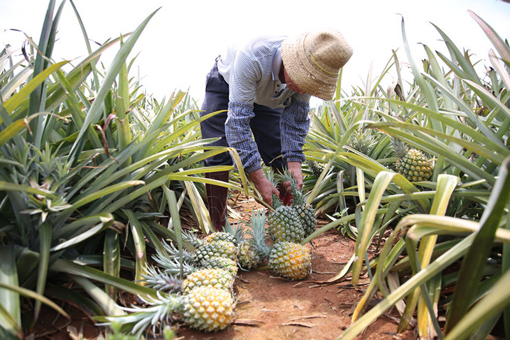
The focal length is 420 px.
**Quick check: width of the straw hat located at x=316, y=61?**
0.26 m

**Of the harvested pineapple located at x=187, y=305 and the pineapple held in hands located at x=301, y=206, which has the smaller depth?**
the harvested pineapple

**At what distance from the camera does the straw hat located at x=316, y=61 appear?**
1.70 m

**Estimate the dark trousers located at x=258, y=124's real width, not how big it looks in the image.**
0.43 m

